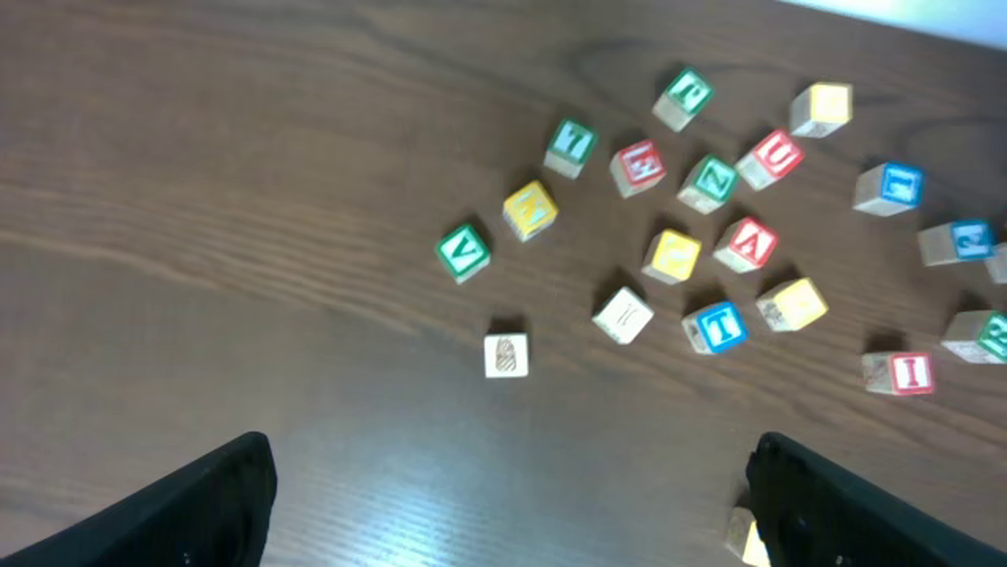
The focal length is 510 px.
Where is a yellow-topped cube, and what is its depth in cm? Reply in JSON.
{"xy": [792, 306], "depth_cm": 37.9}
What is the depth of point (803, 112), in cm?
41.0
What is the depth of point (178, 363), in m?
0.392
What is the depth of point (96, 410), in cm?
38.6
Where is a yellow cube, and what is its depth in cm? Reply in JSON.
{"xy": [529, 207], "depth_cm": 38.3}
